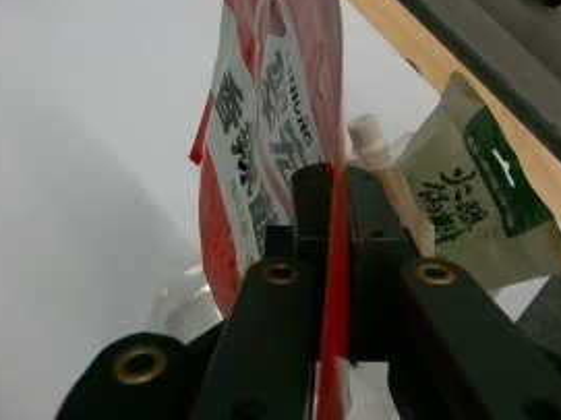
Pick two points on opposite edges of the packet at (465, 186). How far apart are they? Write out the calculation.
Real span ≈ 12.1 cm
Edges: (426, 121), (522, 281)
Span in pixels = sqrt((522 - 426)^2 + (281 - 121)^2) = 187 px
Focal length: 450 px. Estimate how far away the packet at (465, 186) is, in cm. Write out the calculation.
Depth = focal length * real span / span in pixels = 450 * 12.1 / 187 = 29.1 cm
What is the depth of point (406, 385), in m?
0.070
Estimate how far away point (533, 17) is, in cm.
164.2
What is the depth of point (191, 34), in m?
0.445
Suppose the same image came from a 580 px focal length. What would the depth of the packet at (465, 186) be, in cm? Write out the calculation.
Depth = focal length * real span / span in pixels = 580 * 12.1 / 187 = 37.5 cm
